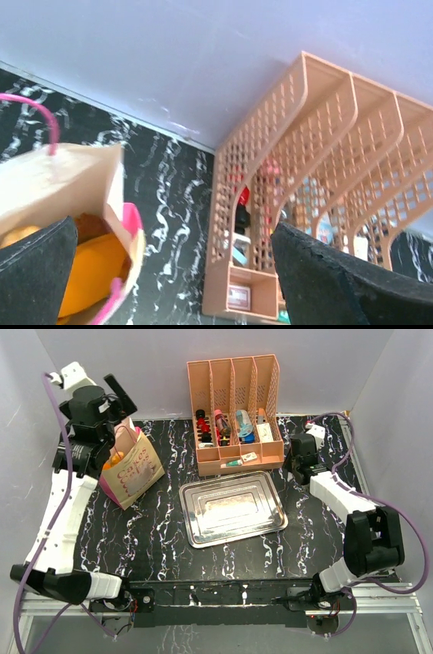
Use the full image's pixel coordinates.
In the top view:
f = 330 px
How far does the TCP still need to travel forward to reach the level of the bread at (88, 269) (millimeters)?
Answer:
The bread at (88, 269) is 92mm ahead.
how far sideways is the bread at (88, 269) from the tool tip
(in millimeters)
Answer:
About 101mm to the left, I think.
